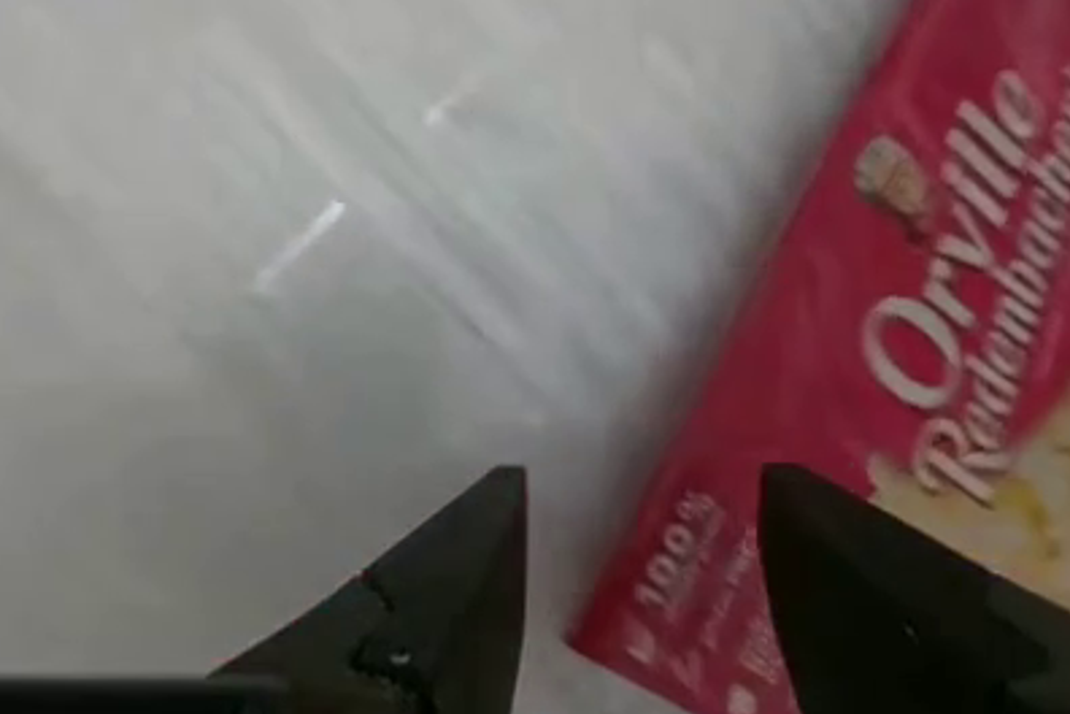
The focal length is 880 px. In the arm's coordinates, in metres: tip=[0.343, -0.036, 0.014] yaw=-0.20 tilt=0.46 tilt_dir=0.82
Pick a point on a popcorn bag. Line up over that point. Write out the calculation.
Popcorn bag: at (1033, 320)
Going straight down, the gripper lands at: (597, 484)
Error right in the picture ~ 0.065 m
Error up in the picture ~ 0.024 m
Picture right, in the arm's axes = (cos(yaw), sin(yaw)) = (cos(-0.20), sin(-0.20)) = (0.980, -0.199)
Picture up, in the arm's axes = (-sin(yaw), cos(yaw)) = (0.199, 0.980)
Move = error right * picture right + error up * picture up = 0.065 * (0.980, -0.199) + 0.024 * (0.199, 0.980) = (0.068, 0.011) m
New position = tip + move = (0.343, -0.036) + (0.068, 0.011) = (0.411, -0.025) m
Length of the move = sqrt(0.068**2 + 0.011**2) = 0.069 m
Already lined up (within 0.02 m)? 0.069 >= 0.02, so no
